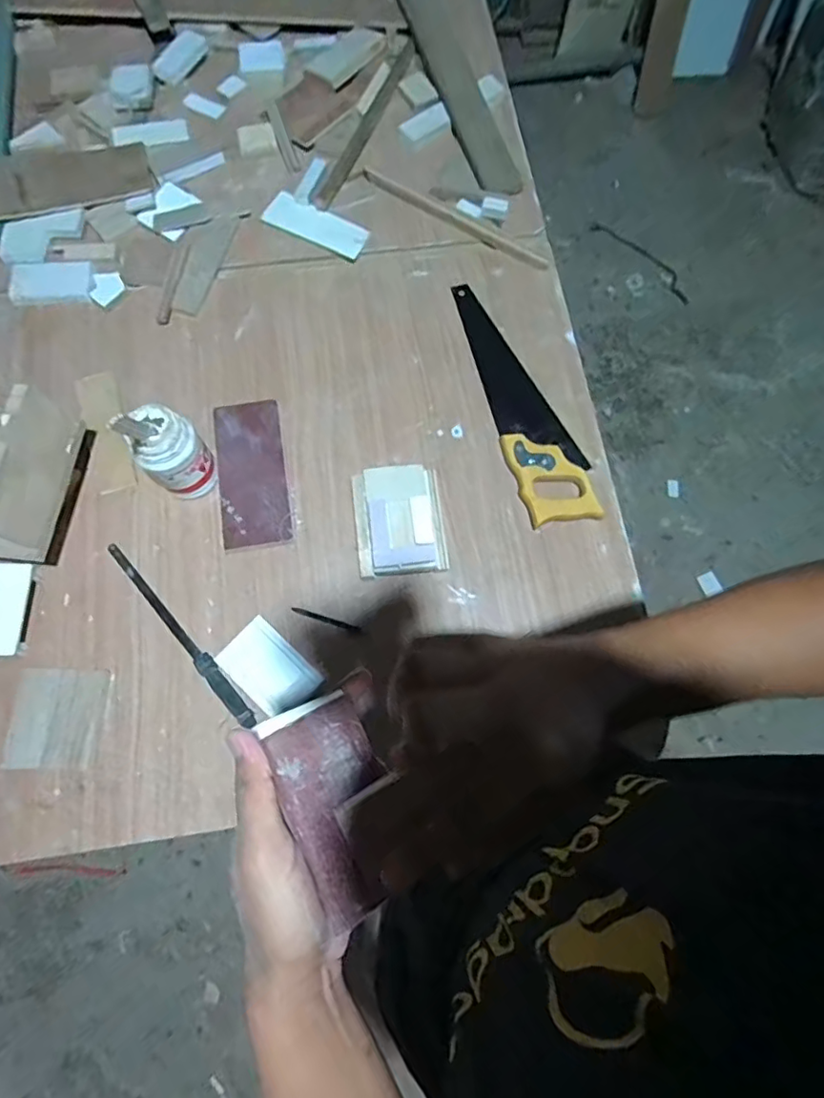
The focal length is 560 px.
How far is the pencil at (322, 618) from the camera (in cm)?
72.9
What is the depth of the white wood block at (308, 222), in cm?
89.4
